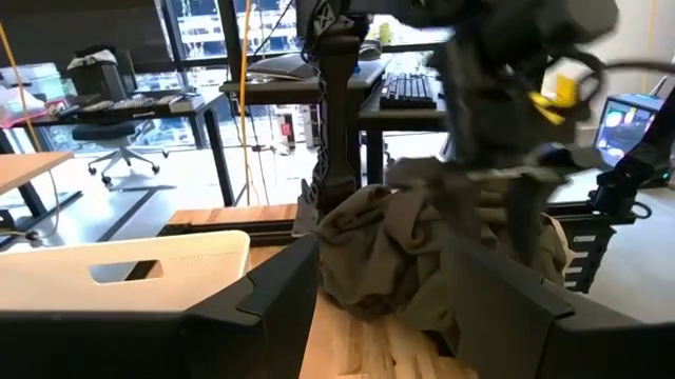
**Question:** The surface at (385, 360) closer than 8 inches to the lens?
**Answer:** No

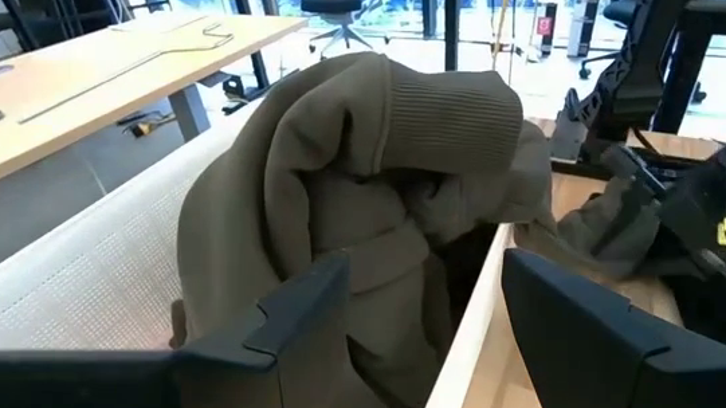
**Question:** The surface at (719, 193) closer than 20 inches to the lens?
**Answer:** Yes

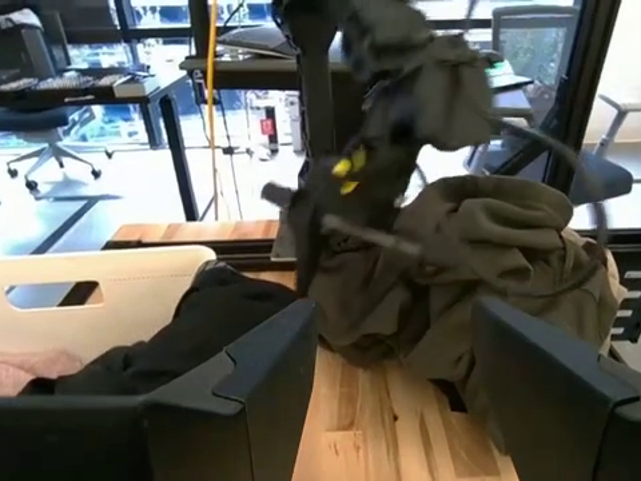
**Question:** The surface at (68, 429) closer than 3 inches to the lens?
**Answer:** Yes

